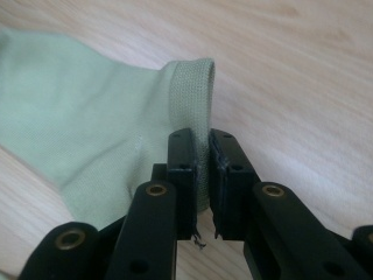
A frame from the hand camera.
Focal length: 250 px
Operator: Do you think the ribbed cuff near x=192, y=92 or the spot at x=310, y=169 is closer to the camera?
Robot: ribbed cuff near x=192, y=92
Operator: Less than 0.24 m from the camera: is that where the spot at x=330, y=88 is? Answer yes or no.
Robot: yes
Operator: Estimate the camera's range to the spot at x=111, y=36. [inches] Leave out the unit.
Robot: 6.6
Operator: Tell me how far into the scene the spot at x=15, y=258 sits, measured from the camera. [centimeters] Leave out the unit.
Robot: 13.1
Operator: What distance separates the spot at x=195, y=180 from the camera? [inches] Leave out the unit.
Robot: 3.1
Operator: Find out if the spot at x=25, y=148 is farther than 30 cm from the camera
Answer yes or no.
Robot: no
